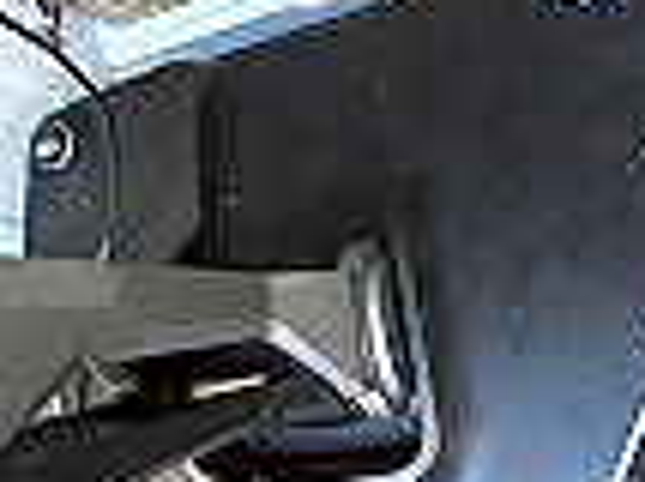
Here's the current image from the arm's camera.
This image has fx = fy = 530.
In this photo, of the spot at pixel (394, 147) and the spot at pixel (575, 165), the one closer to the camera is the spot at pixel (575, 165).
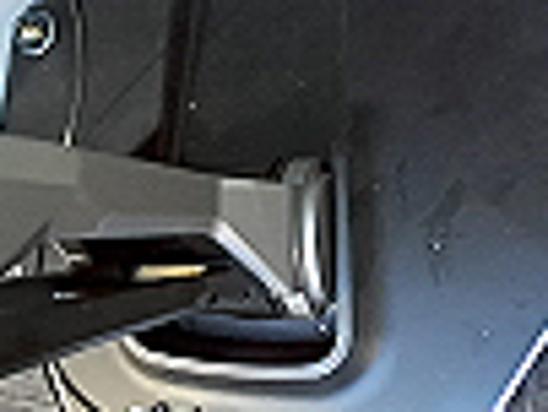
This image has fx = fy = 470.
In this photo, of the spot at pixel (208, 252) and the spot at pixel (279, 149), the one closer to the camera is the spot at pixel (208, 252).
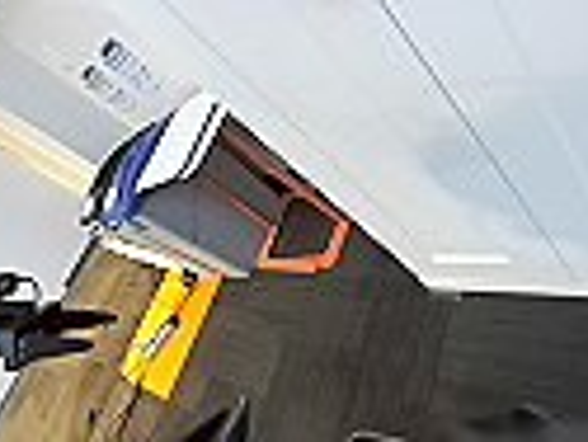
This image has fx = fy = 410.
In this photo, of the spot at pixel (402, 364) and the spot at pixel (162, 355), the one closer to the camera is the spot at pixel (402, 364).
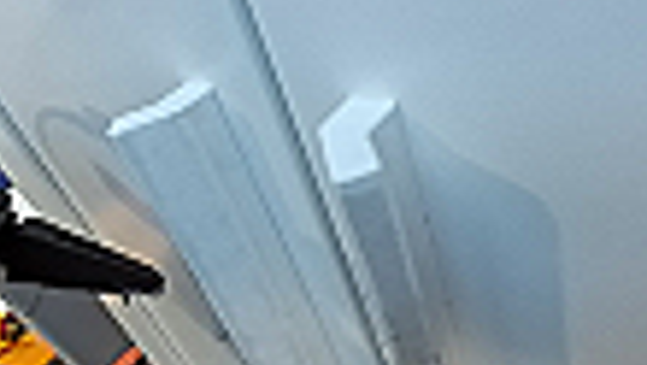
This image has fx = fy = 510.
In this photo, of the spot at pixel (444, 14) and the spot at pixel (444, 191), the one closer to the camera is the spot at pixel (444, 14).
